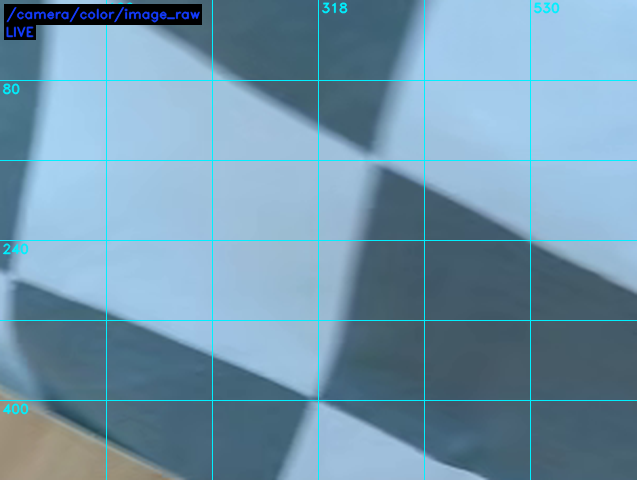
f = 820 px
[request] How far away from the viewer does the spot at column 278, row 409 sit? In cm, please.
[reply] 38.5 centimetres
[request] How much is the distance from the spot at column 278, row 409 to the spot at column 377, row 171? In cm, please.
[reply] 15.8 centimetres
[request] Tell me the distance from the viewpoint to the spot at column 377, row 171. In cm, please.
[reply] 27.2 centimetres
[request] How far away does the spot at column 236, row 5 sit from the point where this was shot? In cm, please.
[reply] 26.3 centimetres
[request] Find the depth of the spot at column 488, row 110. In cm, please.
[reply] 23.7 centimetres
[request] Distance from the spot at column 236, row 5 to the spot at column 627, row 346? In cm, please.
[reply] 16.9 centimetres
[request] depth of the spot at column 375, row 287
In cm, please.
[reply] 31.4 centimetres
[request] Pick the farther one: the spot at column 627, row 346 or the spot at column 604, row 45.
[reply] The spot at column 627, row 346
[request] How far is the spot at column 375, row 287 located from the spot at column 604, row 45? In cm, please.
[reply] 13.1 centimetres
